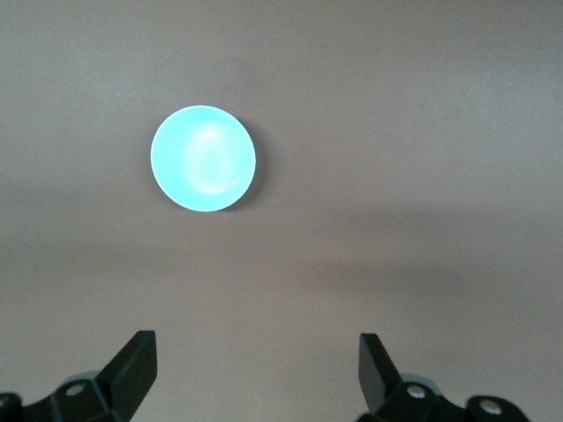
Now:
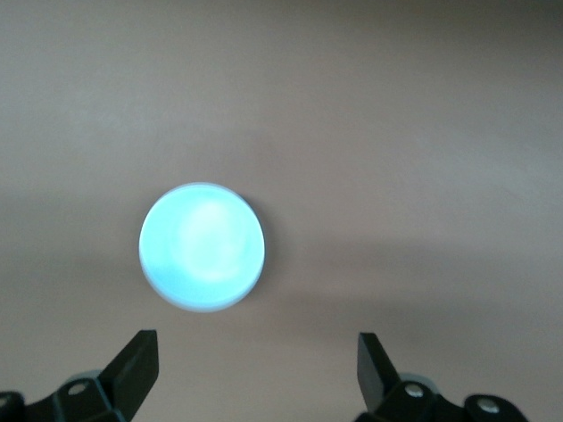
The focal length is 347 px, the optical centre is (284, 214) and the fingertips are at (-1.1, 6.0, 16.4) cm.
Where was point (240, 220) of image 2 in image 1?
[235, 140]
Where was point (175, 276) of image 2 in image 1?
[182, 189]
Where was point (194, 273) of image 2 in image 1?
[198, 186]
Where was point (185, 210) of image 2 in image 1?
[186, 131]
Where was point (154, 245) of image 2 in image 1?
[162, 163]
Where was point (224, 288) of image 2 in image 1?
[224, 197]
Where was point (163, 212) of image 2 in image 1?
[168, 134]
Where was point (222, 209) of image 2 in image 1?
[220, 130]
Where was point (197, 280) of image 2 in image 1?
[201, 192]
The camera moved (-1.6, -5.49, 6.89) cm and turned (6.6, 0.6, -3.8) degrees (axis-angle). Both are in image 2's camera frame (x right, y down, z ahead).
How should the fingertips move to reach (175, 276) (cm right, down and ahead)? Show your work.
Match in image 1: (182, 189)
Lens distortion: small
With the camera's turn undone = (182, 189) rotated by (-6.6, -0.6, 3.8) degrees = (179, 222)
Parallax in y = 222 - 276 = -54 px
Pixels from centre = 222 - 214 = 8 px
Depth = (focal length * move down - pixels from centre * move ahead) / parallax = (347 * (-5.49) - 8 * 6.89) / (-54) = (-1905.03 - 55.12) / (-54) = -1960.15 / (-54) = 36.3 cm
Right of the camera = (x - centre x) * depth / focal length = (175 - 284) * 36.3 / 347 = -11.4 cm
Down from the camera = (y - centre y) * depth / focal length = (276 - 214) * 36.3 / 347 = 6.5 cm
Offset = (right, down, depth) - fingertips = (-11.4, 6.5, 36.3) - (-1.1, 6.0, 16.4) = (-10.3, 0.5, 19.9) cm
Between the fingers? no
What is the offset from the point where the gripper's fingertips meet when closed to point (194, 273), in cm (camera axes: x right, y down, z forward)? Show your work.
Match in image 1: (198, 186)
Lens distortion: small
With the camera's turn undone = (198, 186) rotated by (-6.6, -0.6, 3.8) degrees = (195, 220)
Parallax in y = 220 - 273 = -53 px
Pixels from centre = 220 - 214 = 6 px
Depth = (focal length * move down - pixels from centre * move ahead) / parallax = (347 * (-5.49) - 6 * 6.89) / (-53) = (-1905.03 - 41.34) / (-53) = -1946.37 / (-53) = 36.7 cm
Right of the camera = (x - centre x) * depth / focal length = (194 - 284) * 36.7 / 347 = -9.5 cm
Down from the camera = (y - centre y) * depth / focal length = (273 - 214) * 36.7 / 347 = 6.2 cm
Offset = (right, down, depth) - fingertips = (-9.5, 6.2, 36.7) - (-1.1, 6.0, 16.4) = (-8.4, 0.2, 20.3) cm
Between the fingers? no
